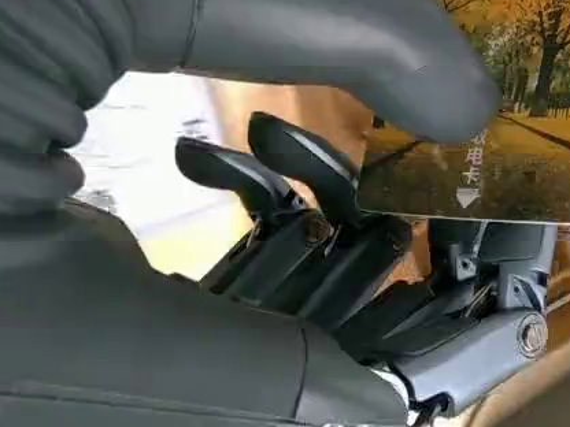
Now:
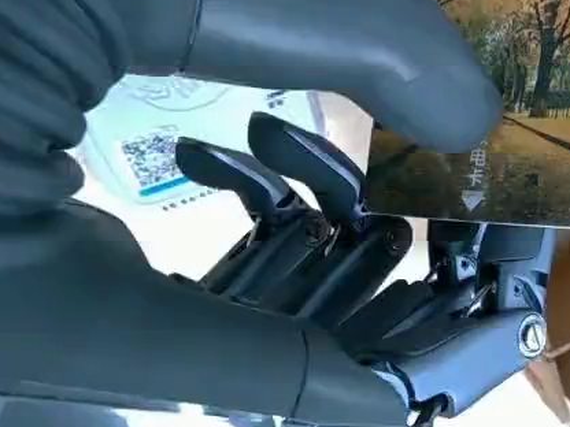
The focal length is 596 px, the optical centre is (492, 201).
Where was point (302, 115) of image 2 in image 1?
hidden
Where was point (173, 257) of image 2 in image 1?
hidden
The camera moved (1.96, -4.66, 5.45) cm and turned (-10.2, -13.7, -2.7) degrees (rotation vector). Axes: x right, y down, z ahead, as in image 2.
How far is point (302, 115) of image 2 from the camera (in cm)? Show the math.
In image 1: hidden, so can't triangulate
Estimated depth ≈ 27.4 cm
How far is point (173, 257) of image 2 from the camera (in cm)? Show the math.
In image 1: hidden, so can't triangulate
Estimated depth ≈ 28.1 cm
